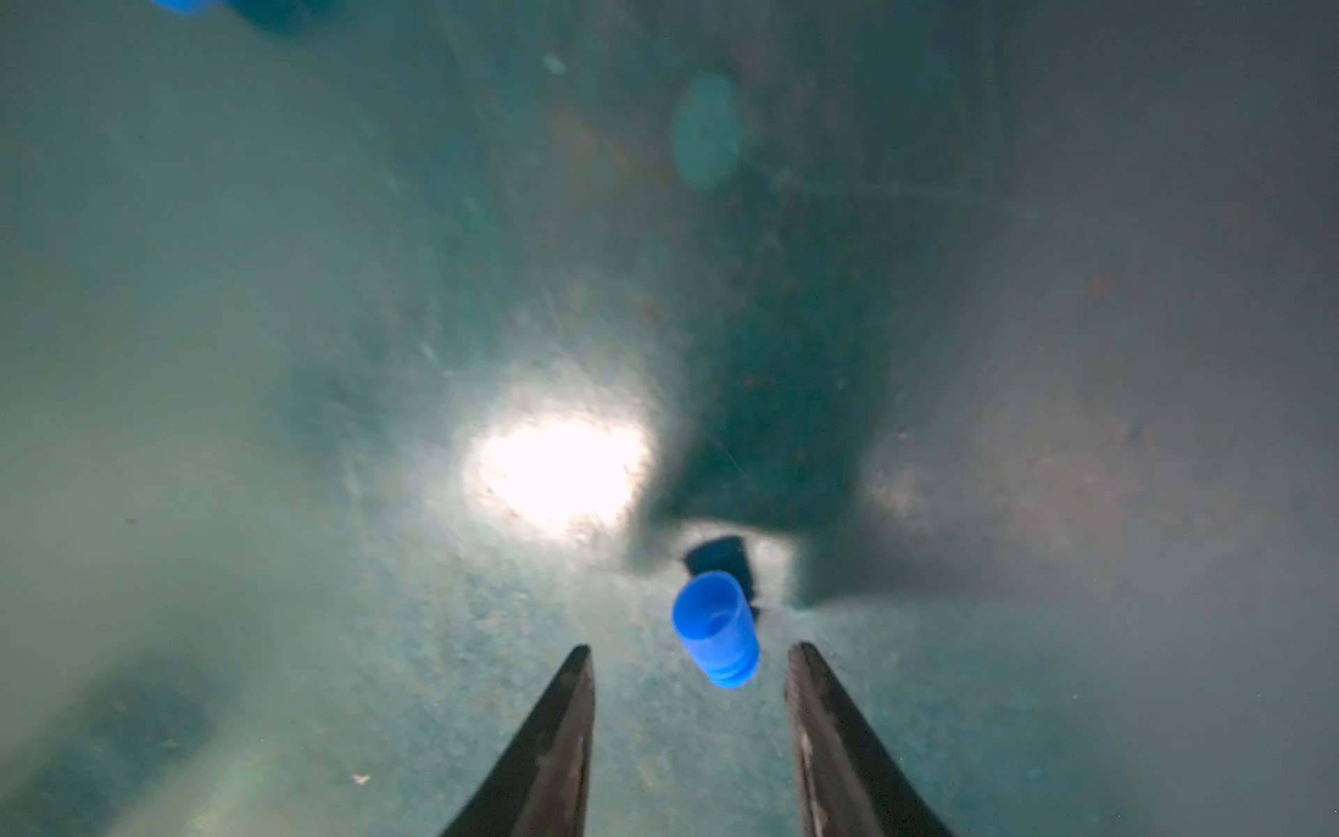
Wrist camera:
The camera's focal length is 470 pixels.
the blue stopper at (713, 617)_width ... 15 millimeters.
